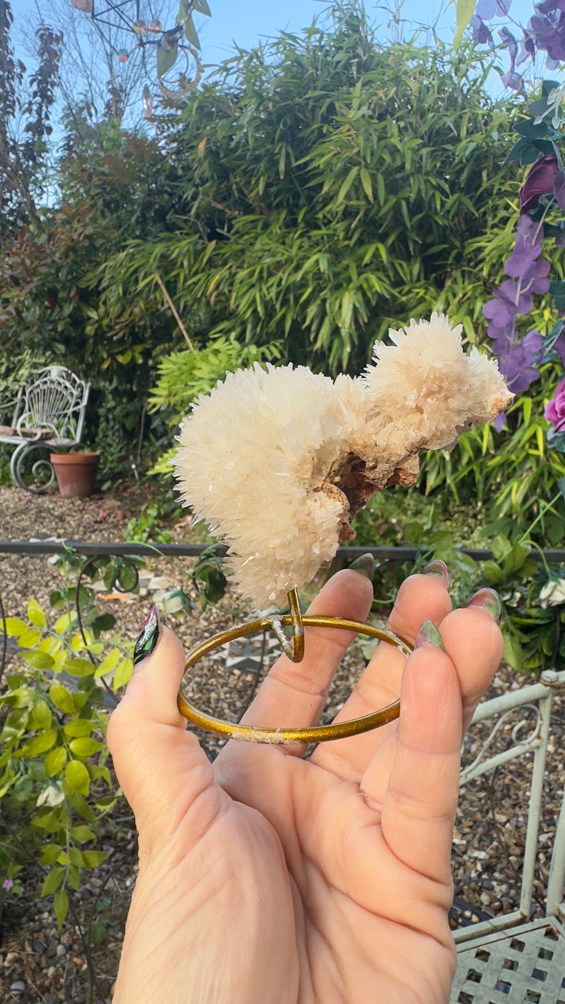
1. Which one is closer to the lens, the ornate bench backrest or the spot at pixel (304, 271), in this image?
the spot at pixel (304, 271)
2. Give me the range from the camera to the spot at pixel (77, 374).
roughly 14.8ft
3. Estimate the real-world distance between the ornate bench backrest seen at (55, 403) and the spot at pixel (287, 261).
roughly 7.4ft
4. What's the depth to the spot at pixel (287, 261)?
roughly 9.6ft
